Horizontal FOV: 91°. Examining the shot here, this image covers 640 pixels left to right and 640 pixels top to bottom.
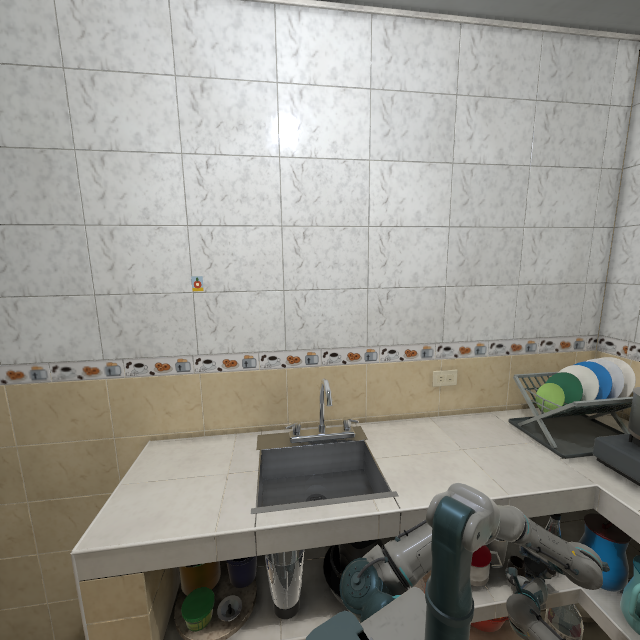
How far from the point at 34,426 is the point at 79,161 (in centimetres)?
96.9

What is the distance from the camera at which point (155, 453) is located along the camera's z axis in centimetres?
116.2

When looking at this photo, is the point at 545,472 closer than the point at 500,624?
Yes

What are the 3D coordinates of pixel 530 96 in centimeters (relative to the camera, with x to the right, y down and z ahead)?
(82.3, -87.4, 123.3)

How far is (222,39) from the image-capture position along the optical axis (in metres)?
1.051

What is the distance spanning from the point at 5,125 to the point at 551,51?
1.951 m

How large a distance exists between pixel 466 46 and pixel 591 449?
1.549 metres

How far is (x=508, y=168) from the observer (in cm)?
127.0

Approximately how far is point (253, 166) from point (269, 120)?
0.166m

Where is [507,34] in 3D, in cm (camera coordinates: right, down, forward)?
(70.2, -106.9, 118.1)

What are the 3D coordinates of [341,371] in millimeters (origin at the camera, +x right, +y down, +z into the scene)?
(90, 215, 1315)

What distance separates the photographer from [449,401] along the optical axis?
1415mm

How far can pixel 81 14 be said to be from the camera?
985mm

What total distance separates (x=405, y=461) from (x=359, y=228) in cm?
86.9

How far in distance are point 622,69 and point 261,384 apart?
192.9cm

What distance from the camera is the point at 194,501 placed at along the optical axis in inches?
36.36

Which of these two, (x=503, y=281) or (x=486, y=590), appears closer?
(x=486, y=590)

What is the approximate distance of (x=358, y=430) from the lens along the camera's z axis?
4.271 ft

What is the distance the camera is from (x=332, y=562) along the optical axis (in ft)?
3.415

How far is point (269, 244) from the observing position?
3.891 ft
